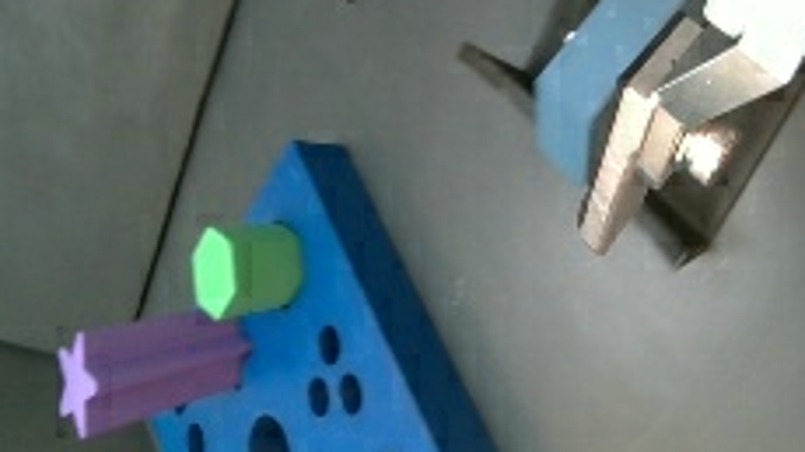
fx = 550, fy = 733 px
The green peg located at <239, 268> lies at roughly 310 millimetres from the camera.
